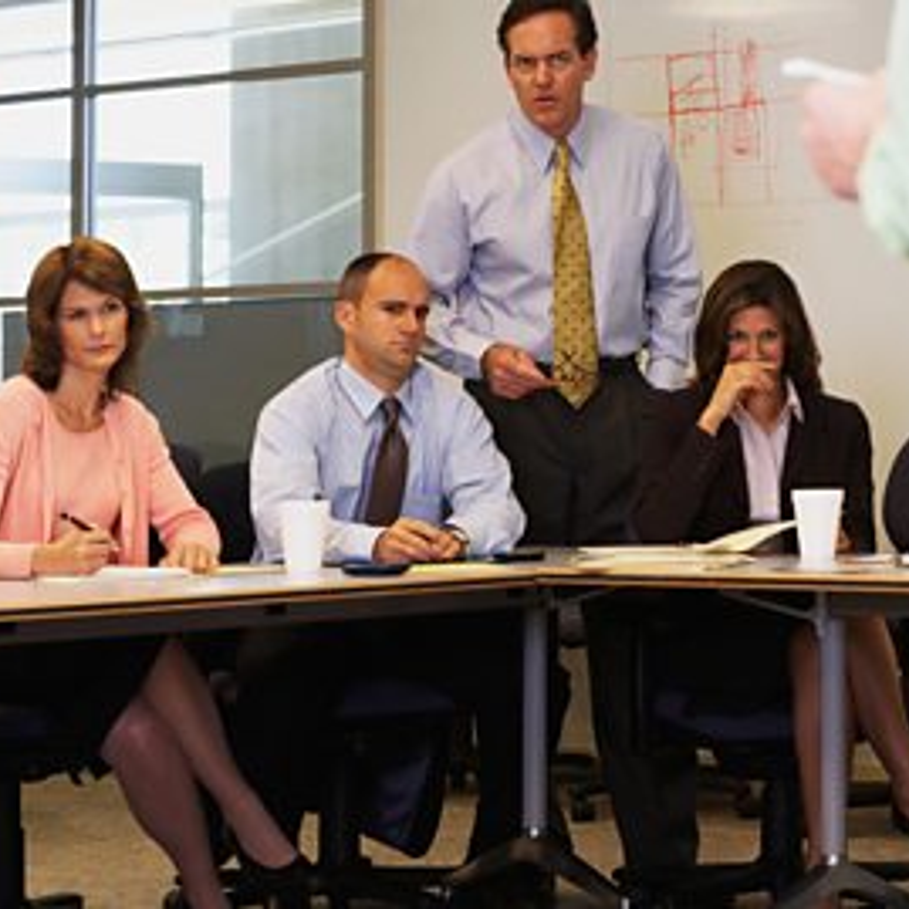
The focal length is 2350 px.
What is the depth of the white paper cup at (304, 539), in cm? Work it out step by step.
Edge pixels: (303, 499), (306, 579)
Physical size ≈ 12.6 cm
Size in pixels = √((306 - 303)² + (579 - 499)²) = 80 px
Depth = focal length · physical size / size in pixels = 2350 · 12.6 / 80 = 370.1 cm
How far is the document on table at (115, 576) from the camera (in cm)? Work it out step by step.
Edge pixels: (40, 577), (192, 573)
Physical size ≈ 23.8 cm
Size in pixels = √((192 - 40)² + (577 - 573)²) = 152 px
Depth = focal length · physical size / size in pixels = 2350 · 23.8 / 152 = 368.0 cm
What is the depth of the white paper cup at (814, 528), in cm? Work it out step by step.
Edge pixels: (819, 488), (818, 568)
Physical size ≈ 12.8 cm
Size in pixels = √((819 - 818)² + (568 - 488)²) = 80 px
Depth = focal length · physical size / size in pixels = 2350 · 12.8 / 80 = 376.0 cm
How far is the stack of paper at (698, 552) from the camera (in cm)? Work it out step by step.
Edge pixels: (575, 559), (793, 529)
Physical size ≈ 37.9 cm
Size in pixels = √((793 - 575)² + (559 - 529)²) = 220 px
Depth = focal length · physical size / size in pixels = 2350 · 37.9 / 220 = 404.8 cm
